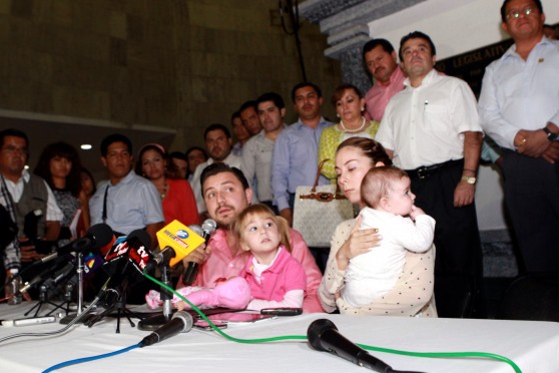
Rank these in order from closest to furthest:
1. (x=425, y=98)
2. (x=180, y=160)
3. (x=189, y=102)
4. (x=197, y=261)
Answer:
(x=197, y=261) < (x=425, y=98) < (x=180, y=160) < (x=189, y=102)

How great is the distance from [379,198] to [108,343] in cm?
91

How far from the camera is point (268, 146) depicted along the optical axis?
4496 mm

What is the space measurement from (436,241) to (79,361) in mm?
2395

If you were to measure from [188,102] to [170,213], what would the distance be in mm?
5552

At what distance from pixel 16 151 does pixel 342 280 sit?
117 inches

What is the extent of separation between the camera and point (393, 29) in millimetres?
4369

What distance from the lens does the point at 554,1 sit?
138 inches

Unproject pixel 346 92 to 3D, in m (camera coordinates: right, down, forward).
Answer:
(0.42, -0.59, 3.56)

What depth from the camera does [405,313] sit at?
5.77ft

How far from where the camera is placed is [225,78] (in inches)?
392

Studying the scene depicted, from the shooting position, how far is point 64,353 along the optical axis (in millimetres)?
1232

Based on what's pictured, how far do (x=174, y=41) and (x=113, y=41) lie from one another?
1.07 metres

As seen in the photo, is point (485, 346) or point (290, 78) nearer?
point (485, 346)

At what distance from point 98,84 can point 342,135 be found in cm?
647

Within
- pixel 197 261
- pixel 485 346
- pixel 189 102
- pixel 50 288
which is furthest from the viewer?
pixel 189 102

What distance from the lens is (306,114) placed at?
4013 mm

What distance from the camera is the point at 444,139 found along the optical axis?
3.12 metres

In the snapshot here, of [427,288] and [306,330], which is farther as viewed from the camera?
[427,288]

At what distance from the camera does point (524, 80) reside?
119 inches

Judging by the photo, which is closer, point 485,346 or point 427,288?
point 485,346

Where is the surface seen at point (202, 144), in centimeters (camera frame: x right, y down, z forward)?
(-129, -70, 955)

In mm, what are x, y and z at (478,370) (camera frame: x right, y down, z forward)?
(306, 283, 871)
